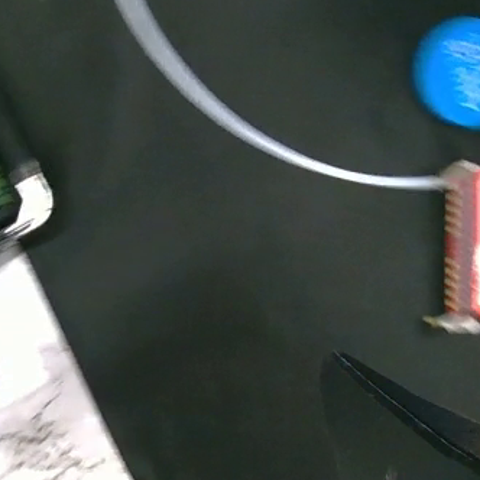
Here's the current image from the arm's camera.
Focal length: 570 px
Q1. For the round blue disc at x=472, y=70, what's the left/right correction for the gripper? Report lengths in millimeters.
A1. 145 right

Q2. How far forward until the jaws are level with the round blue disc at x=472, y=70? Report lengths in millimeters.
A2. 170

